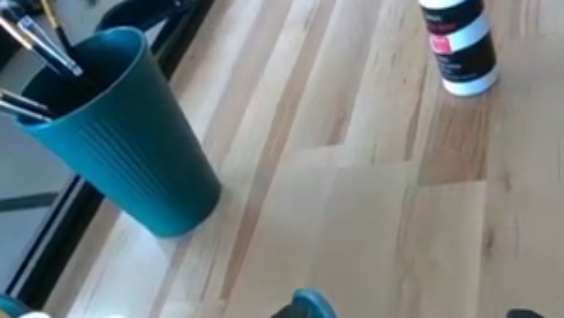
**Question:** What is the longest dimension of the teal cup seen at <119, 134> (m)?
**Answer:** 0.102 m.

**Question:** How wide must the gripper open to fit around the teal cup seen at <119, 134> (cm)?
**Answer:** 6.7 cm.

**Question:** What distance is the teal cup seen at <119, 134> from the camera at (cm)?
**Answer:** 31.3 cm.

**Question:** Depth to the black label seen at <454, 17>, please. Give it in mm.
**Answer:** 326 mm.

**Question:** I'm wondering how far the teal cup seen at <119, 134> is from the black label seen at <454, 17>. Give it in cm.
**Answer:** 18.7 cm.

